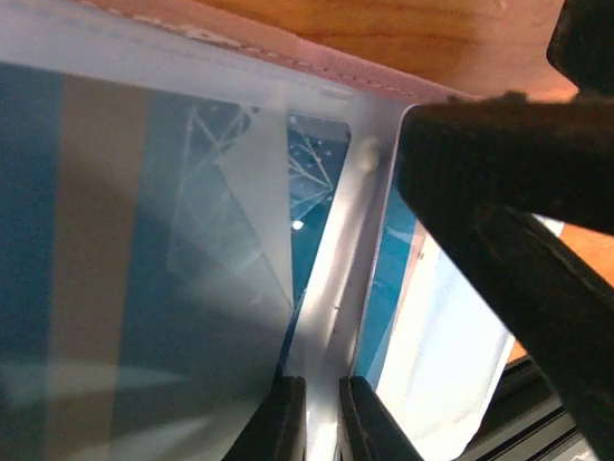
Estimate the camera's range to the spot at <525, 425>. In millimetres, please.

Estimated at 192mm.

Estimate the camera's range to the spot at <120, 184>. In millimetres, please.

Estimated at 62mm.

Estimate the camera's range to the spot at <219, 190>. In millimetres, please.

Estimated at 69mm.

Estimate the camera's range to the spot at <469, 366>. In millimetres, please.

Estimated at 124mm.

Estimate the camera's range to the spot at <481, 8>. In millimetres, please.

Estimated at 87mm.

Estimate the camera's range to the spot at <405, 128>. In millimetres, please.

Estimated at 59mm.

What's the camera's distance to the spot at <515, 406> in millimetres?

About 184mm.

